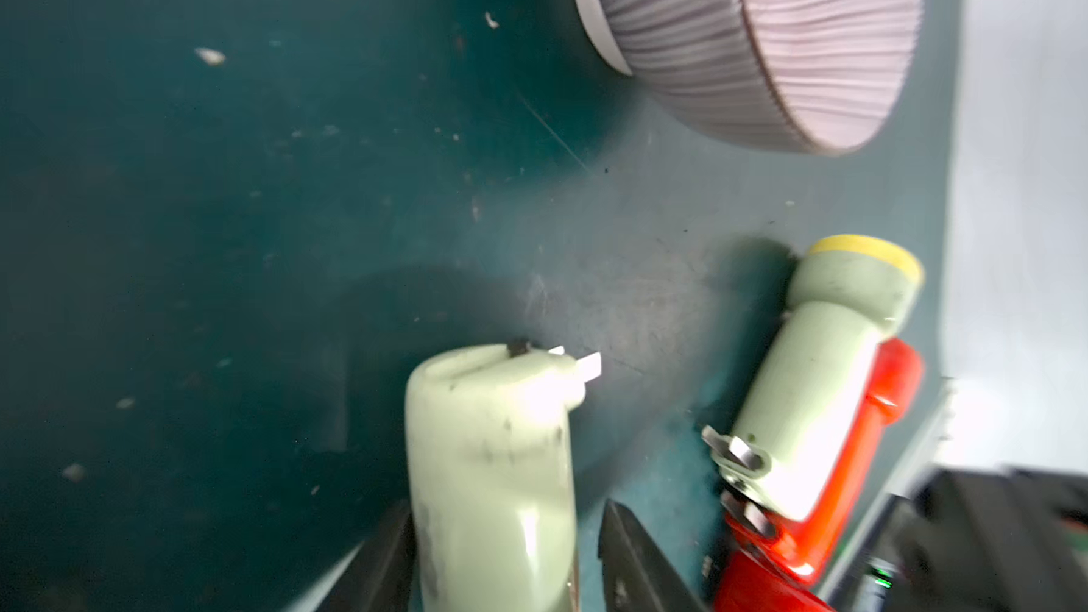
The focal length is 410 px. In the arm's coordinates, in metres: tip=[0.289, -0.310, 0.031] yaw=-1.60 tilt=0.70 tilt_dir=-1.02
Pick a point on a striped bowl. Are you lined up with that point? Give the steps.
Striped bowl: pixel (765, 36)
Where the gripper would land if lowered straight down: (509, 526)
Error right in the picture ≈ 0.027 m
Error up in the picture ≈ 0.094 m
Picture right, in the arm's axes = (cos(yaw), sin(yaw)) = (cos(-1.60), sin(-1.60)) = (-0.029, -1.000)
Picture up, in the arm's axes = (-sin(yaw), cos(yaw)) = (1.000, -0.029)
Move = error right × picture right + error up × picture up = 0.027 × (-0.029, -1.000) + 0.094 × (1.000, -0.029) = (0.093, -0.030) m
Target = tip + move = (0.289, -0.310) + (0.093, -0.030) = (0.382, -0.340) m
Distance to move = √(0.093² + (-0.030)²) = 0.098 m
Lined up (within 0.02 m)? 0.098 ≥ 0.02, so no
